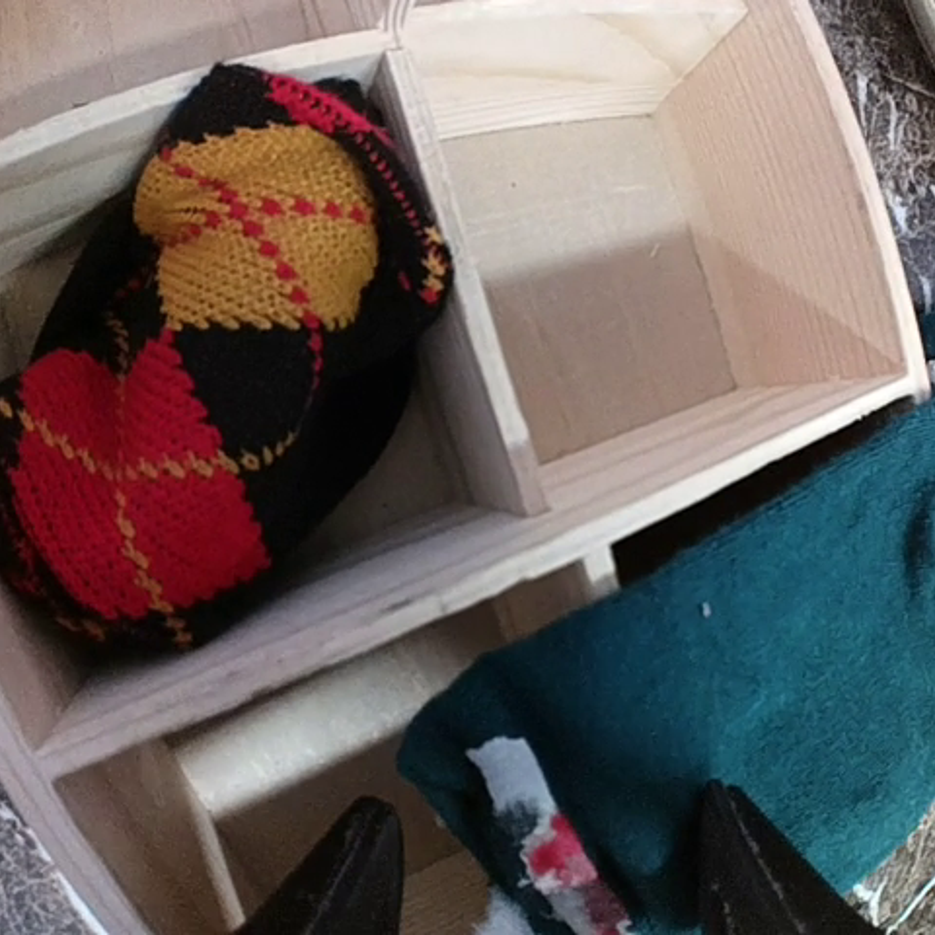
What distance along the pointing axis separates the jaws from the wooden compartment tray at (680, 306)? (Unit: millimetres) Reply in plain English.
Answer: I'd say 90 mm.
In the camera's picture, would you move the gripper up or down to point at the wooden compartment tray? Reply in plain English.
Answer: Up, in the camera frame.
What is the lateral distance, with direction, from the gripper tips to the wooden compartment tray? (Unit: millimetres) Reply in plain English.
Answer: It comes to 32 mm right.
